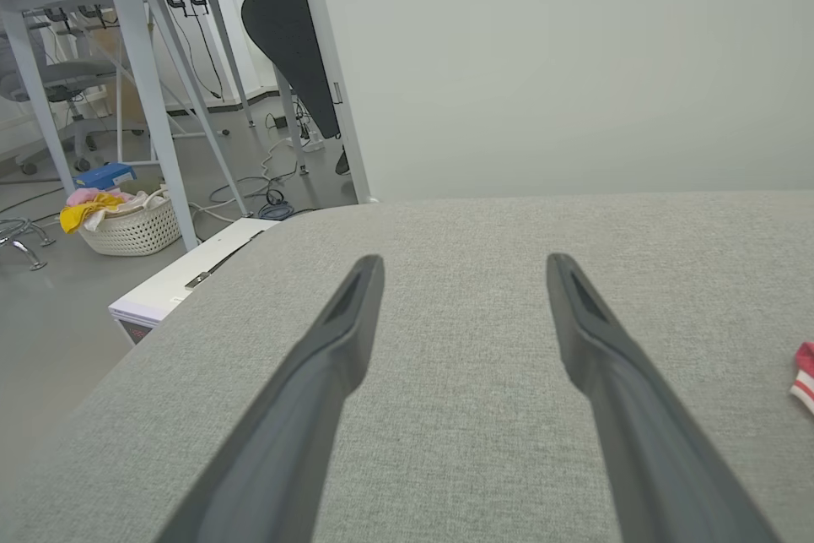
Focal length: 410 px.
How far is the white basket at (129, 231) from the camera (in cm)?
126.9
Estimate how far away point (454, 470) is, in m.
0.21
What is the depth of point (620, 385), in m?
0.07
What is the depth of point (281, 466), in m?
0.06
